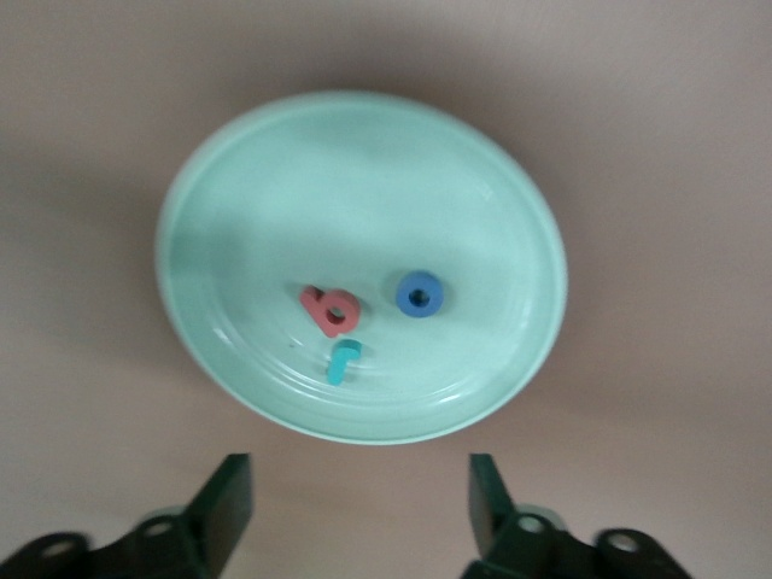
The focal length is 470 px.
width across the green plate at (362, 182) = 20 cm
